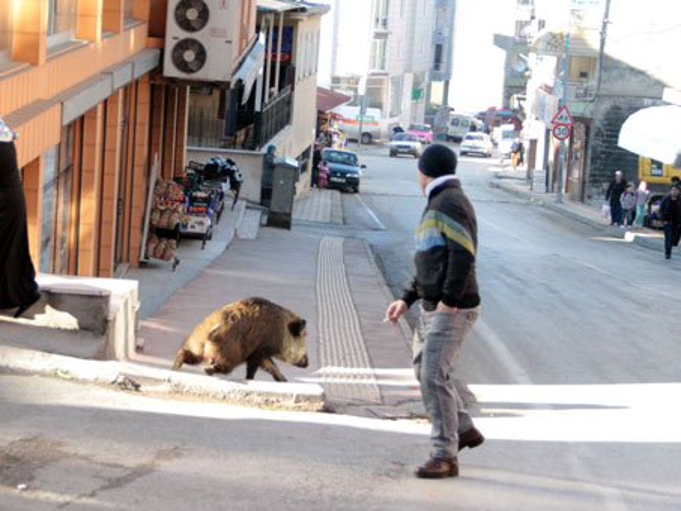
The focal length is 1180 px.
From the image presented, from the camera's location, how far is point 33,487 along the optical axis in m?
5.28

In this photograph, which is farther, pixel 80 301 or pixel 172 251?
pixel 172 251

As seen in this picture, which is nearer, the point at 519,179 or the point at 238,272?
the point at 238,272

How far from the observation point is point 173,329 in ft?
40.3

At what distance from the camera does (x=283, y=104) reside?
127 feet

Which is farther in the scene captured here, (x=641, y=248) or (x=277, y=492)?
(x=641, y=248)

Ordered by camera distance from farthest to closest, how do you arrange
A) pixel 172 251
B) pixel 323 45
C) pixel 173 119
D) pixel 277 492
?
pixel 323 45 > pixel 173 119 > pixel 172 251 > pixel 277 492

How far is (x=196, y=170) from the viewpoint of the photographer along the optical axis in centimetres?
2474

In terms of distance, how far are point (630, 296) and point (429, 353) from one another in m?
11.8

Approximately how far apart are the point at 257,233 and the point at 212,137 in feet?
23.1

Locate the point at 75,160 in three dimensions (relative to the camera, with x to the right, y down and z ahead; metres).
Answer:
(-2.97, -1.07, 13.31)

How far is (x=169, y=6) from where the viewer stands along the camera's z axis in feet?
60.4

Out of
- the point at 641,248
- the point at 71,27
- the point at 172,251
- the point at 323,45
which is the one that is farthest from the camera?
the point at 323,45

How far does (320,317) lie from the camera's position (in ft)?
47.0

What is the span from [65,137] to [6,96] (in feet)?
9.98

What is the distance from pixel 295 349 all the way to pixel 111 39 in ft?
23.2

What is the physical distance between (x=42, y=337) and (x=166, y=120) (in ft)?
42.6

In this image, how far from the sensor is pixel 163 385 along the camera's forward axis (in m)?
7.67

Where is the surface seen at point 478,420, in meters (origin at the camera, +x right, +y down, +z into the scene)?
(1.04, 1.24, 8.94)

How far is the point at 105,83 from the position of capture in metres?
13.0

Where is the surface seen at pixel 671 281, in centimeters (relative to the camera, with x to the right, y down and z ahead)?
(564, 45, 2016)

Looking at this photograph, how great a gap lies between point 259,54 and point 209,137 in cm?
573

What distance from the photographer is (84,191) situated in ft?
45.2
